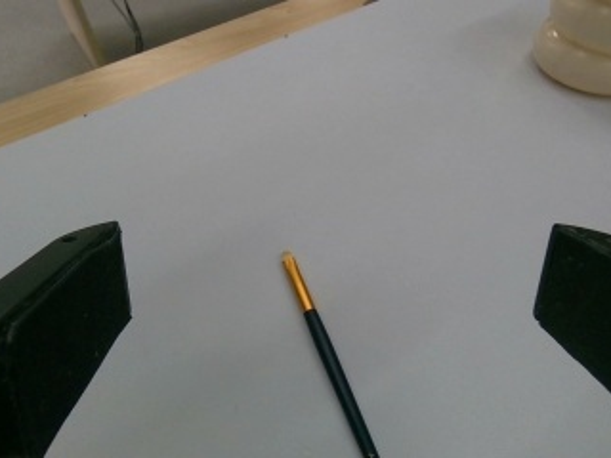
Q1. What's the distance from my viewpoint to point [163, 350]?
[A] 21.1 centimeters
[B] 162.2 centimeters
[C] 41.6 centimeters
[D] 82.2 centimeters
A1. A

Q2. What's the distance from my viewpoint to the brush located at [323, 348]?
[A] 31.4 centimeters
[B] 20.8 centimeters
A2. B

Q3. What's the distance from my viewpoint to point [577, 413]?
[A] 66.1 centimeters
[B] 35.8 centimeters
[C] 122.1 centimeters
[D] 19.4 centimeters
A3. D

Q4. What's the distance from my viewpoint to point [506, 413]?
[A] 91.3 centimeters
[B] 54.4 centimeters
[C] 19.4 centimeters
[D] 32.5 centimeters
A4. C

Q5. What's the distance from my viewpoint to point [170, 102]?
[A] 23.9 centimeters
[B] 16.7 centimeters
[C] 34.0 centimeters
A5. C

